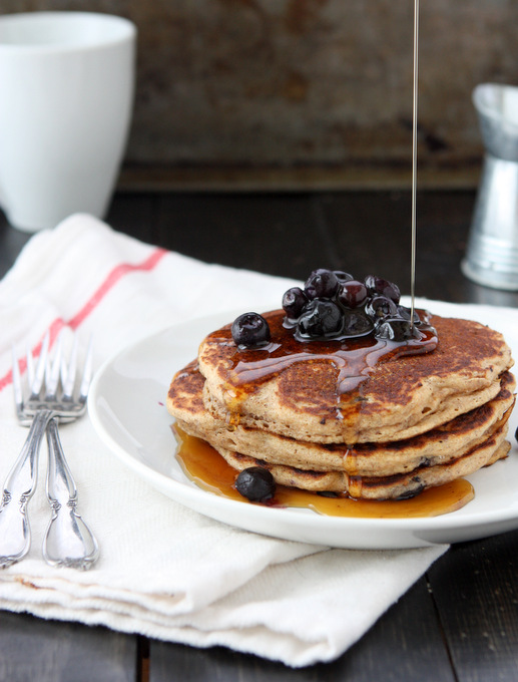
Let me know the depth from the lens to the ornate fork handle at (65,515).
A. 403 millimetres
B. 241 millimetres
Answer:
A. 403 millimetres
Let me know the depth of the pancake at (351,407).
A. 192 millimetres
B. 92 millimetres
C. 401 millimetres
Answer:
C. 401 millimetres
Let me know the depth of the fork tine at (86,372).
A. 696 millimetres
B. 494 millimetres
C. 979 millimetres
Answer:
B. 494 millimetres
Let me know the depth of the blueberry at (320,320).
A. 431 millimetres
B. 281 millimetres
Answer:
A. 431 millimetres
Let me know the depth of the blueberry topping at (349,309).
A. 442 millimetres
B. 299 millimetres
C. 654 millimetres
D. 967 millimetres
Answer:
A. 442 millimetres
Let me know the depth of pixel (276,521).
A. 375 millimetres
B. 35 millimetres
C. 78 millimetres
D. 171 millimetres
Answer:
A. 375 millimetres
